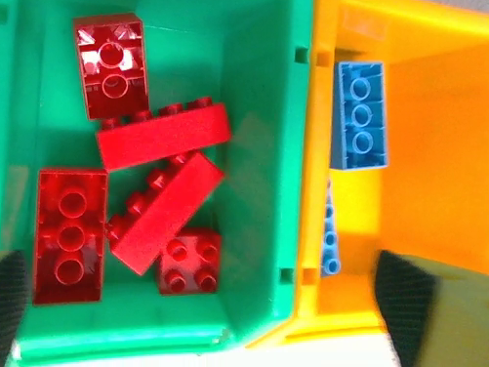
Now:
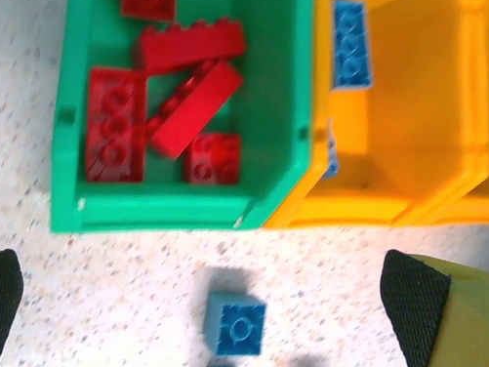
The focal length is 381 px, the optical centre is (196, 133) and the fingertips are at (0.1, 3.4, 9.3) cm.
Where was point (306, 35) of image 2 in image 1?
[296, 149]
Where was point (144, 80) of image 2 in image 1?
[105, 179]
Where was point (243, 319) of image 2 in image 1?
out of view
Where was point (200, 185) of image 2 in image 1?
[170, 301]
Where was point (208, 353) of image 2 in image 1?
out of view
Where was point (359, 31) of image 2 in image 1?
[375, 98]
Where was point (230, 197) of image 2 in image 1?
[203, 324]
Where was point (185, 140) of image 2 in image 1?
[152, 253]
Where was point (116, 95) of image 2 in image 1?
[71, 198]
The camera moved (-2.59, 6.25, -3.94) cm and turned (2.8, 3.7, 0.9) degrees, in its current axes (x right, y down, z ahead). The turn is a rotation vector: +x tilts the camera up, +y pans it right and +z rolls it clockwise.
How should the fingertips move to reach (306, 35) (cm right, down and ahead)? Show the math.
In image 1: (296, 149)
Lens distortion: small
With the camera's turn undone = (296, 149) rotated by (-2.8, -3.7, -0.9) degrees = (271, 166)
Parallax in y = 166 - 35 = 131 px
Pixels from centre = 166 - 133 = 33 px
Depth = (focal length * move down - pixels from centre * move ahead) / parallax = (381 * 6.25 - 33 * (-3.94)) / 131 = (2381.25 - (-130.02)) / 131 = 2511.27 / 131 = 19.2 cm
Right of the camera = (x - centre x) * depth / focal length = (306 - 196) * 19.2 / 381 = 5.5 cm
Down from the camera = (y - centre y) * depth / focal length = (35 - 133) * 19.2 / 381 = -4.9 cm
Offset = (right, down, depth) - fingertips = (5.5, -4.9, 19.2) - (0.1, 3.4, 9.3) = (5.4, -8.3, 9.9) cm
Would closing now pinch that exact spot? no
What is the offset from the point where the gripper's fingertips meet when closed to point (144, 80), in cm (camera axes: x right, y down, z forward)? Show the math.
In image 1: (105, 179)
Lens distortion: small
With the camera's turn undone = (105, 179) rotated by (-2.8, -3.7, -0.9) degrees = (79, 201)
Parallax in y = 201 - 80 = 121 px
Pixels from centre = 201 - 133 = 68 px
Depth = (focal length * move down - pixels from centre * move ahead) / parallax = (381 * 6.25 - 68 * (-3.94)) / 121 = (2381.25 - (-267.92)) / 121 = 2649.17 / 121 = 21.9 cm
Right of the camera = (x - centre x) * depth / focal length = (144 - 196) * 21.9 / 381 = -3.0 cm
Down from the camera = (y - centre y) * depth / focal length = (80 - 133) * 21.9 / 381 = -3.0 cm
Offset = (right, down, depth) - fingertips = (-3.0, -3.0, 21.9) - (0.1, 3.4, 9.3) = (-3.1, -6.4, 12.6) cm
Would closing now pinch that exact spot? no
